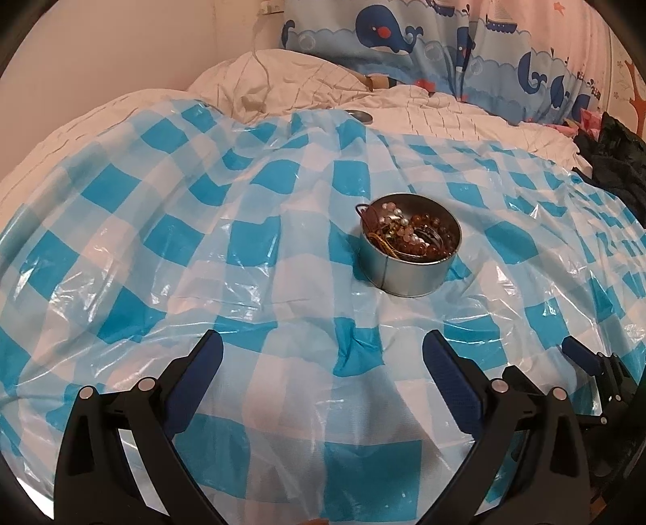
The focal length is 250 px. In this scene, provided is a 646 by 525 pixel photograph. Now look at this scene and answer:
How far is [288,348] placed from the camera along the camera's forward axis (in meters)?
0.174

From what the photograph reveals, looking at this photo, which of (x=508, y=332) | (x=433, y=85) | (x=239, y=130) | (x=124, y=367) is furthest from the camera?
(x=433, y=85)

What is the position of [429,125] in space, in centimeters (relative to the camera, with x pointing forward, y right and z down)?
(58.3, 30.6, -39.1)

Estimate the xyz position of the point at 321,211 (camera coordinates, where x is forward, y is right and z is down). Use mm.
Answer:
(256, 0, -55)

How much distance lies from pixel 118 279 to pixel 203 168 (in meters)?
0.212

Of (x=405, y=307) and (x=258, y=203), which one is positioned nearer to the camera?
(x=405, y=307)

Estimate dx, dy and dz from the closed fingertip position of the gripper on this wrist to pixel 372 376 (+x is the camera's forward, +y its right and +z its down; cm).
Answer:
(2.1, 3.4, 4.1)

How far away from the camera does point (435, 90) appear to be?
2.470ft

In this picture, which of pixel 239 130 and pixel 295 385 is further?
pixel 239 130

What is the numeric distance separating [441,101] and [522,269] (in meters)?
0.794

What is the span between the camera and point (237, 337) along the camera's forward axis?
179 mm

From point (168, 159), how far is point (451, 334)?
14.09 inches

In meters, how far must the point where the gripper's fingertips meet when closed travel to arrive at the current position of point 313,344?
0.055

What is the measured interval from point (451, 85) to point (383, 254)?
1.027 metres

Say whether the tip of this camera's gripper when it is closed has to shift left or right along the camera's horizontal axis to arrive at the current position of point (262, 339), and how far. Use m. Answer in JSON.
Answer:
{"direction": "left", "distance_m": 0.044}

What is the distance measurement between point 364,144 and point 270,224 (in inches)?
7.72

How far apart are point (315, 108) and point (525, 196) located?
63.7cm

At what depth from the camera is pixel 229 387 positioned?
143 mm

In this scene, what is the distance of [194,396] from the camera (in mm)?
78

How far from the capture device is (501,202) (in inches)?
11.86

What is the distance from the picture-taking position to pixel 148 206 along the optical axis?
212 mm

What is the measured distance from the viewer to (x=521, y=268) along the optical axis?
21.7cm

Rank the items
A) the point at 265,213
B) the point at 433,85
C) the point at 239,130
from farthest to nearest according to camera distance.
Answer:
the point at 433,85
the point at 239,130
the point at 265,213

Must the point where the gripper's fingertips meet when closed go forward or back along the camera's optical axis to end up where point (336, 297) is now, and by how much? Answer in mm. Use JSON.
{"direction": "forward", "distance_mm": 63}

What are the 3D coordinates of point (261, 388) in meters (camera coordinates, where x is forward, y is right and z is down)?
(0.144, -0.039, 0.081)

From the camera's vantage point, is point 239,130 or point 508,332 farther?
point 239,130

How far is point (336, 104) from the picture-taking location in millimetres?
687
